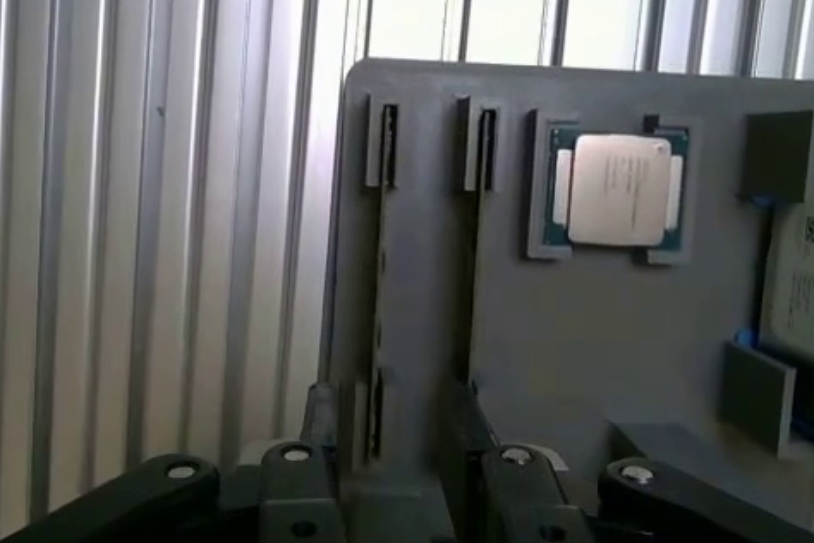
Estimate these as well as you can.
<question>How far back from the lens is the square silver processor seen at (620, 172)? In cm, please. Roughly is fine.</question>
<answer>26 cm.</answer>
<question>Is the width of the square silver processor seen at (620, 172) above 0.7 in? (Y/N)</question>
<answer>Y.</answer>
